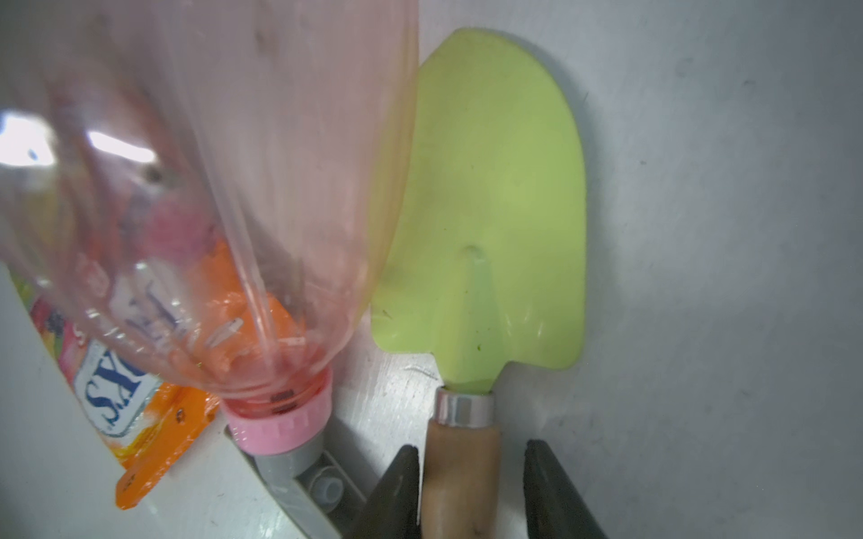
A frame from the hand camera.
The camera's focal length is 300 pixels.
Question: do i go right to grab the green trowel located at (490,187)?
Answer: Yes

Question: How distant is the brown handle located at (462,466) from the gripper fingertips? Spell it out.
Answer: One centimetre

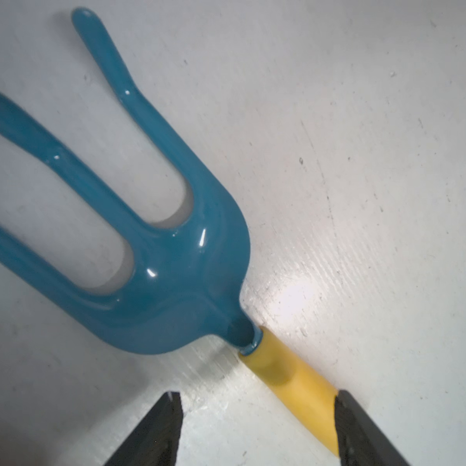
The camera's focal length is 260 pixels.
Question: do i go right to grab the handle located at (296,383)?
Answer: Yes

